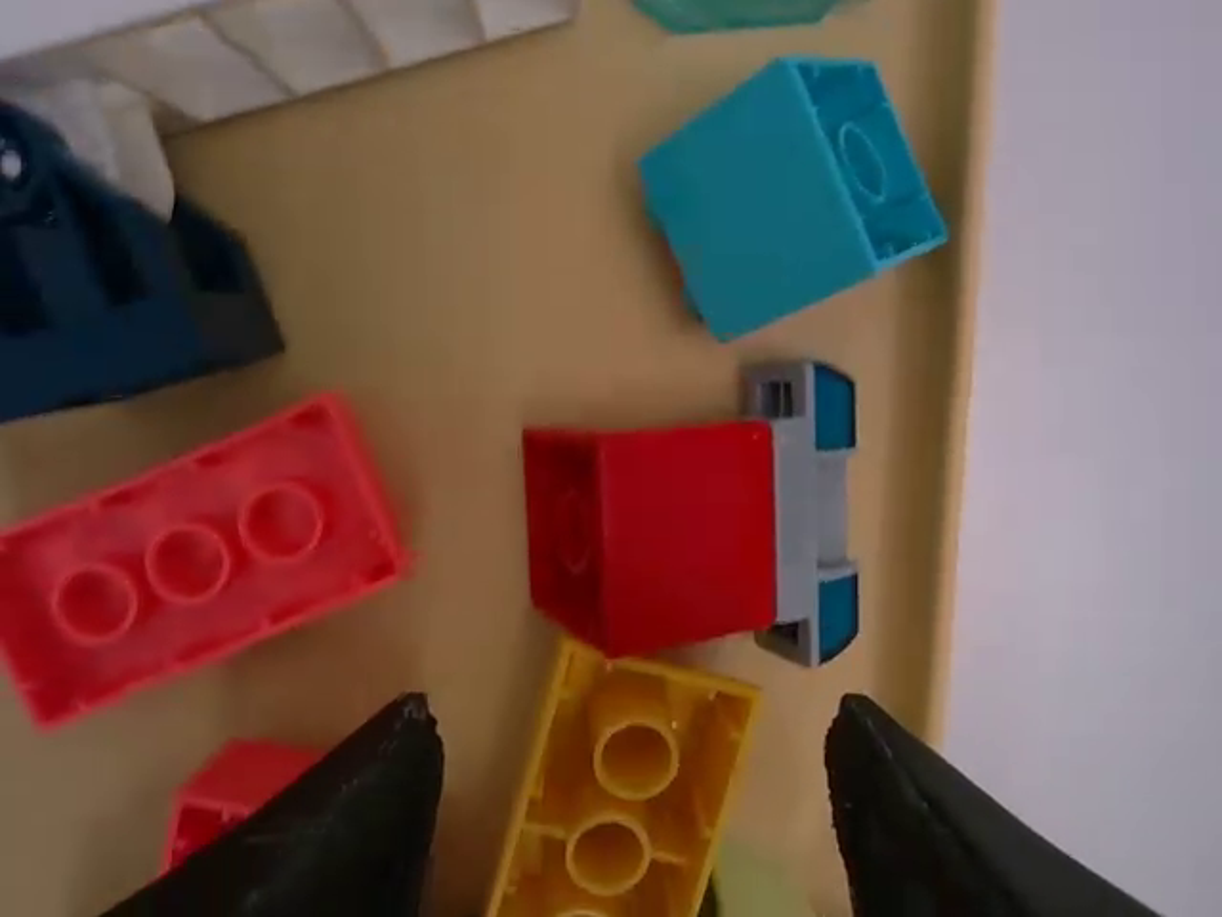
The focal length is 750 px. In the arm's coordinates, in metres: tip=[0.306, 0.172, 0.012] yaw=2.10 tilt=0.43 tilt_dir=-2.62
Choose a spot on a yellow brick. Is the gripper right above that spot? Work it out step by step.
Yellow brick: pixel (634, 755)
Going straight down, the gripper lands at: (630, 684)
Gap right in the picture ≈ 0.001 m
Gap up in the picture ≈ -0.012 m
Picture right, in the arm's axes = (cos(yaw), sin(yaw)) = (cos(2.10), sin(2.10)) = (-0.505, 0.863)
Picture up, in the arm's axes = (-sin(yaw), cos(yaw)) = (-0.863, -0.505)
Move = gap right × picture right + gap up × picture up = 0.001 × (-0.505, 0.863) + (-0.012) × (-0.863, -0.505) = (0.010, 0.007) m
Target = tip + move = (0.306, 0.172) + (0.010, 0.007) = (0.316, 0.179) m
Distance to move = √(0.010² + 0.007²) = 0.012 m
Lined up (within 0.02 m)? 0.012 < 0.02, so yes
